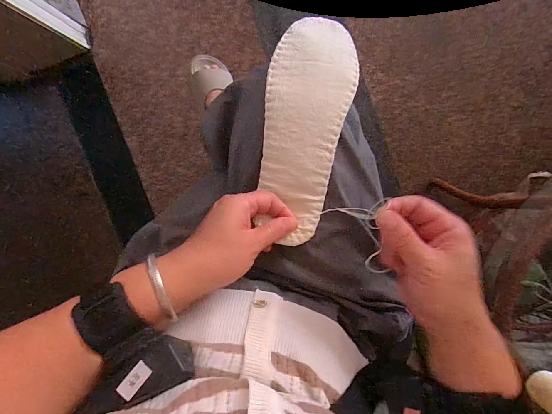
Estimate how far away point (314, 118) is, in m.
0.29
